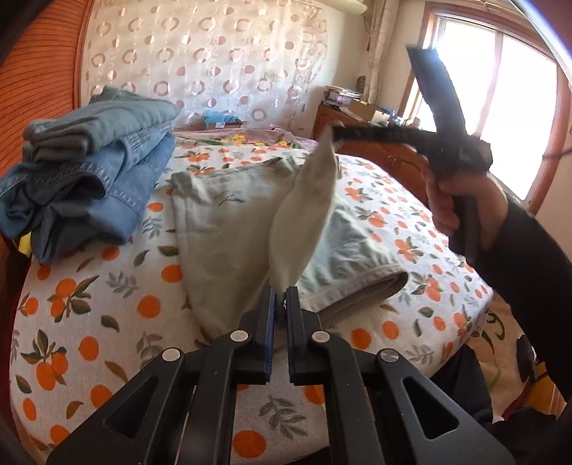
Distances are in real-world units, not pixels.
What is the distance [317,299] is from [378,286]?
7.4 cm

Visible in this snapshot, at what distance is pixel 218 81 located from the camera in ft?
5.00

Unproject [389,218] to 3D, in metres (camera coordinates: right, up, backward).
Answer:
(0.180, 0.036, -0.334)

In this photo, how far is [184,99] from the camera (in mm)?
1514

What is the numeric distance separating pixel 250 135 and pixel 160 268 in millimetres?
1252

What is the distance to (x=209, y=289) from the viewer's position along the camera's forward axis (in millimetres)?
168

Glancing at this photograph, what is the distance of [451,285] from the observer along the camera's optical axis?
0.794ft

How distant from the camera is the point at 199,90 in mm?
1513

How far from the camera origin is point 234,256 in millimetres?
197

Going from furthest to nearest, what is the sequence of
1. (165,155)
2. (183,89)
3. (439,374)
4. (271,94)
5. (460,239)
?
1. (271,94)
2. (183,89)
3. (165,155)
4. (460,239)
5. (439,374)

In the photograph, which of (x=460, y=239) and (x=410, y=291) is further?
(x=410, y=291)

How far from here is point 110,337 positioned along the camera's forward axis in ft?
0.38

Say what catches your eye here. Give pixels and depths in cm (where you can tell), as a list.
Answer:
- wooden cabinet [382,156]: 147.0 cm
- orange-print bedspread [89,304]
- window [500,107]

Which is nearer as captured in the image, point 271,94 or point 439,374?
point 439,374

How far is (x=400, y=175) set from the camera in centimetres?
135.7

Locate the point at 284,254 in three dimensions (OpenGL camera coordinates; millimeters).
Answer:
(3, -10, -155)

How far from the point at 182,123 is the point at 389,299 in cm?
208.1

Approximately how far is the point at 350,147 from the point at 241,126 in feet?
3.35
